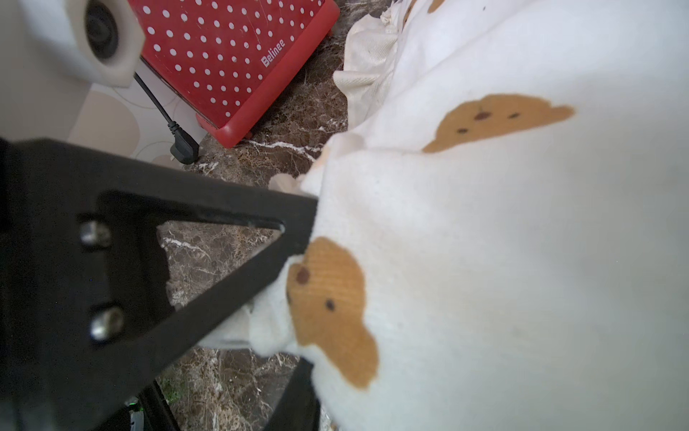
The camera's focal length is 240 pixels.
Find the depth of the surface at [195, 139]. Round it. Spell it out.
seventeen inches
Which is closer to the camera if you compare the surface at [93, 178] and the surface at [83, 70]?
the surface at [93, 178]
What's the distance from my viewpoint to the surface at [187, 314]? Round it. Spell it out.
three inches
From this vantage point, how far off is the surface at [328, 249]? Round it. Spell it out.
three inches
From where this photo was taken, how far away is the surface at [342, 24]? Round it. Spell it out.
sixteen inches
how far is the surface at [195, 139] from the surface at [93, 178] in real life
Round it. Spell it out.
seventeen inches
